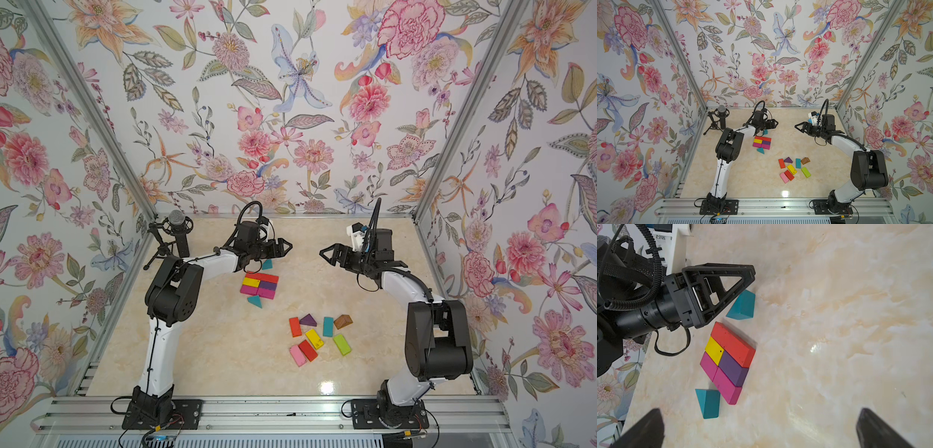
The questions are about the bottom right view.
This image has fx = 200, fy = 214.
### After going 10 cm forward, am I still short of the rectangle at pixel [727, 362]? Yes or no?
Yes.

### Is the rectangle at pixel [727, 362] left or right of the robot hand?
Left.

